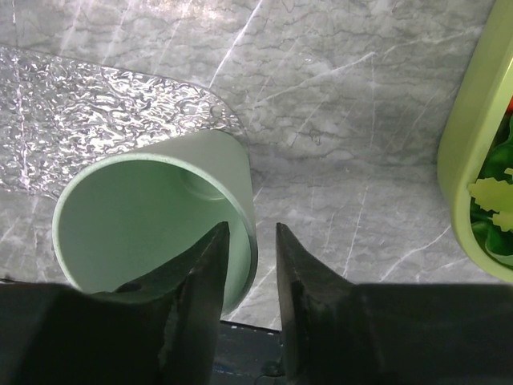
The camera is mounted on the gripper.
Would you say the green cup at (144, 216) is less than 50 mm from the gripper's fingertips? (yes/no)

No.

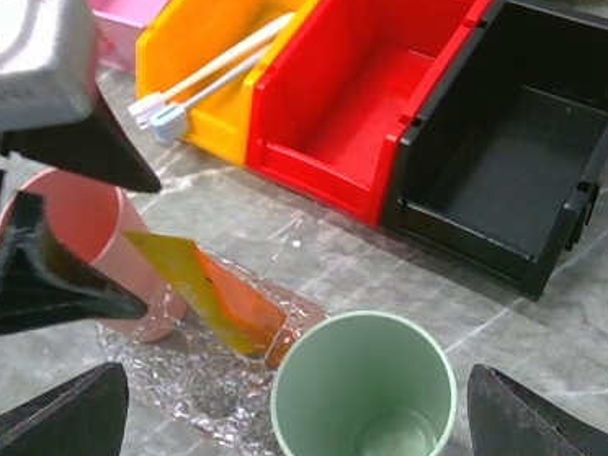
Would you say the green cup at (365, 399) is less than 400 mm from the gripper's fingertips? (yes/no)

Yes.

